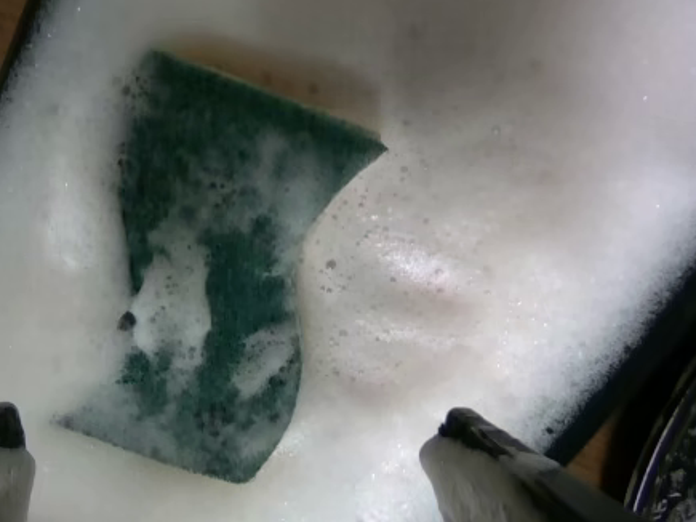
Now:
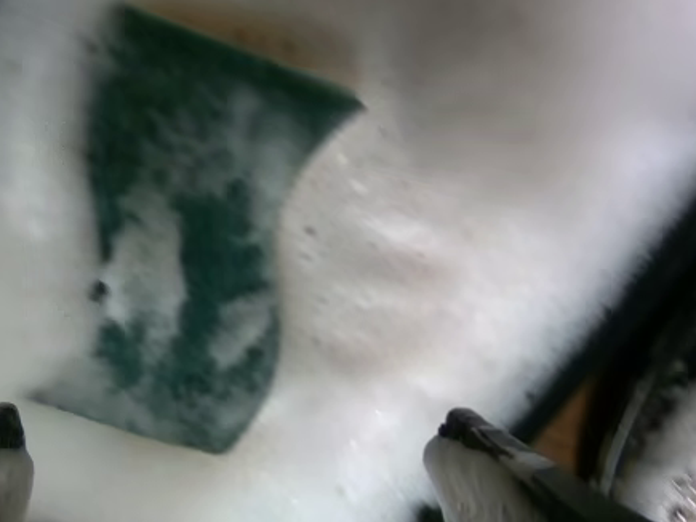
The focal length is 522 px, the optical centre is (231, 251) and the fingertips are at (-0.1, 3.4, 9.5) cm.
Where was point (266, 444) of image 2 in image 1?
[287, 474]
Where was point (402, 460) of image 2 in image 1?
[421, 492]
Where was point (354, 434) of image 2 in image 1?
[374, 466]
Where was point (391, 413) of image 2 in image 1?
[411, 446]
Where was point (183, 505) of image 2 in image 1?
out of view
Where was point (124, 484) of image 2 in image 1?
[146, 512]
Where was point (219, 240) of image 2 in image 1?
[244, 273]
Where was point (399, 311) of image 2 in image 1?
[418, 344]
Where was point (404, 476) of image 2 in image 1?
[423, 509]
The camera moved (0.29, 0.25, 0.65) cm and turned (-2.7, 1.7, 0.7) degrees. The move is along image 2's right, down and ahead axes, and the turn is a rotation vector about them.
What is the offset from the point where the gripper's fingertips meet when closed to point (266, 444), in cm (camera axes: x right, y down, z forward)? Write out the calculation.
Match in image 1: (287, 474)
Lens distortion: small
With the camera's turn undone = (287, 474) rotated by (2.7, -1.7, -0.7) degrees = (273, 444)
Shift in x = 273 - 266 = 7 px, too small to triangulate
Depth ≈ 16.9 cm
Right of the camera = (x - centre x) × depth / focal length = (266 - 231) × 16.9 / 522 = 1.1 cm
Down from the camera = (y - centre y) × depth / focal length = (444 - 251) × 16.9 / 522 = 6.2 cm
Offset = (right, down, depth) - fingertips = (1.1, 6.2, 16.9) - (-0.1, 3.4, 9.5) = (1.2, 2.8, 7.4) cm
Between the fingers? no
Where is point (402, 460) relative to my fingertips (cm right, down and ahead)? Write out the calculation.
Match in image 1: (421, 492)
Lens distortion: small
With the camera's turn undone = (421, 492) rotated by (2.7, -1.7, -0.7) degrees = (403, 458)
Shift in y = 458 - 460 = -2 px, too small to triangulate
Depth ≈ 16.6 cm
Right of the camera = (x - centre x) × depth / focal length = (402 - 231) × 16.6 / 522 = 5.4 cm
Down from the camera = (y - centre y) × depth / focal length = (460 - 251) × 16.6 / 522 = 6.6 cm
Offset = (right, down, depth) - fingertips = (5.4, 6.6, 16.6) - (-0.1, 3.4, 9.5) = (5.5, 3.2, 7.1) cm
Between the fingers? no
